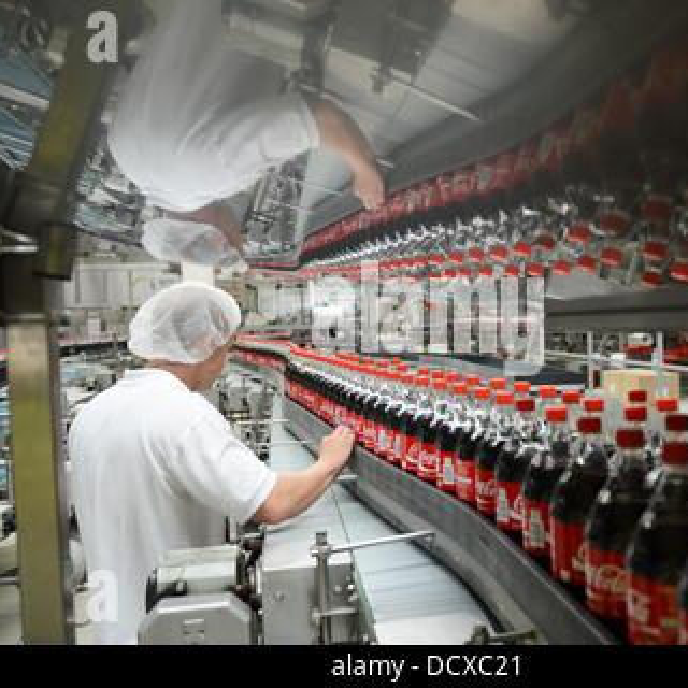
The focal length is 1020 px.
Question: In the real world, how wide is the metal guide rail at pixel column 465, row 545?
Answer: 11 cm

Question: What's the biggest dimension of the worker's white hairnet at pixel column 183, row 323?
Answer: 28 cm

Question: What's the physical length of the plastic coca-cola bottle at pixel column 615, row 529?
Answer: 28 cm

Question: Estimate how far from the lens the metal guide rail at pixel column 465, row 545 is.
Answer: 197 cm

